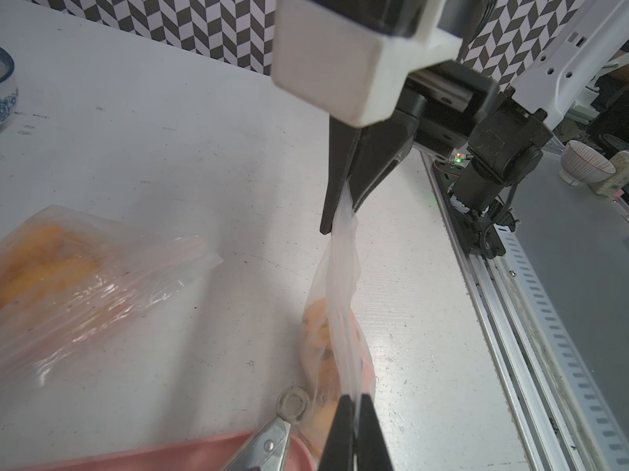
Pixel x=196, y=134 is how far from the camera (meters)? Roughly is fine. That's 0.35 m.
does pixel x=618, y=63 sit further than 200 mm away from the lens Yep
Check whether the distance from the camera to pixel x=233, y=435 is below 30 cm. Yep
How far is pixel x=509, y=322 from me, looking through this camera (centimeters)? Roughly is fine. The depth is 29 cm.
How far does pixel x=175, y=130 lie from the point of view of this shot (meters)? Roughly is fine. Its depth is about 0.35 m.
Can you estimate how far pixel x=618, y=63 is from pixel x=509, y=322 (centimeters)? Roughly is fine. My estimate is 28 cm.
